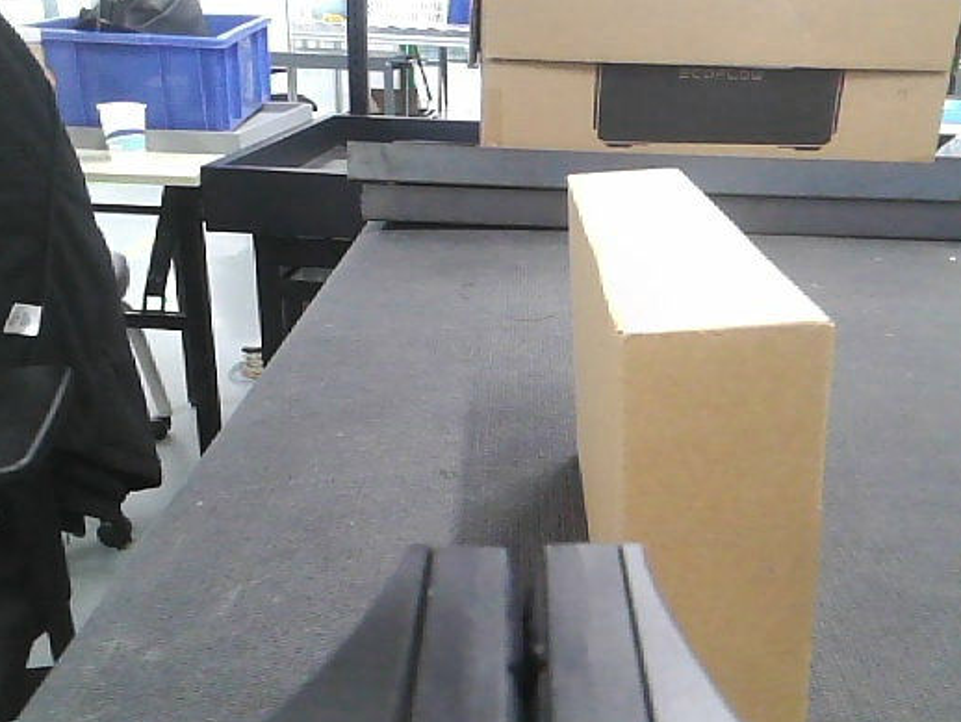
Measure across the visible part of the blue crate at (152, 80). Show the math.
Physical size ≈ 15.0 cm
Edge pixels: (152, 34), (152, 127)
Size in the image = 127 − 34 = 93 px
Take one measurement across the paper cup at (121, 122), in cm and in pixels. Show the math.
Physical size ≈ 7.4 cm
Edge pixels: (121, 103), (121, 151)
Size in the image = 151 − 103 = 48 px
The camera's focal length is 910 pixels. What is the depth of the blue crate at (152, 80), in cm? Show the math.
Distance from the camera = focal length × physical size ÷ size in the image = 910 × 15.0 ÷ 93 = 146.8 cm
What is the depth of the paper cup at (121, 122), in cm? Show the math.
Distance from the camera = focal length × physical size ÷ size in the image = 910 × 7.4 ÷ 48 = 140.3 cm
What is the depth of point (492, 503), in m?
0.437
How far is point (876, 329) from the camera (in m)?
0.683
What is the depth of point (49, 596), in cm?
89.9
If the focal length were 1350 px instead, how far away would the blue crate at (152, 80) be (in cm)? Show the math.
Distance from the camera = focal length × physical size ÷ size in the image = 1350 × 15.0 ÷ 93 = 217.7 cm
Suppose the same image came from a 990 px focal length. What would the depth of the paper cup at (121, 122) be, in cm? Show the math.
Distance from the camera = focal length × physical size ÷ size in the image = 990 × 7.4 ÷ 48 = 152.6 cm
